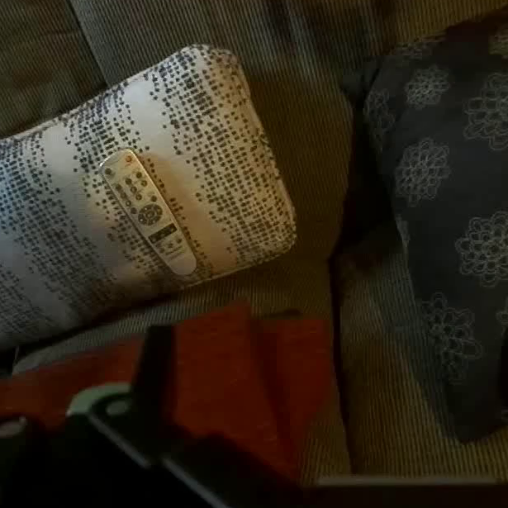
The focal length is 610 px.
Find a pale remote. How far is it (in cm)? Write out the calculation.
Pixel: (134, 189)
Endpoints: (111, 155), (190, 273)
Apparent size = √((190 − 111)² + (273 − 155)²) = 142 px
True size ≈ 16.7 cm
Depth = focal length × true size ÷ apparent size = 610 × 16.7 ÷ 142 = 71.7 cm
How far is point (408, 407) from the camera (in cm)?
68.8
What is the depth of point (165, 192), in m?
0.703
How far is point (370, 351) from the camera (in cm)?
75.6
